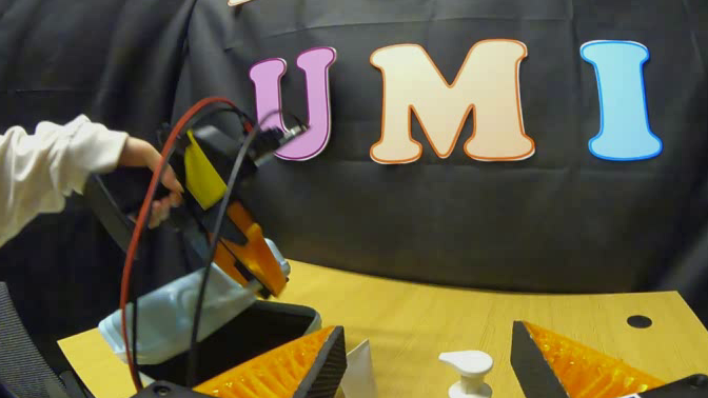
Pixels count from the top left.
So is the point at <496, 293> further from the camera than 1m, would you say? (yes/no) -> no
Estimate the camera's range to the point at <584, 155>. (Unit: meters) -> 0.574
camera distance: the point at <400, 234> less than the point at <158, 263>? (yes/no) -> yes
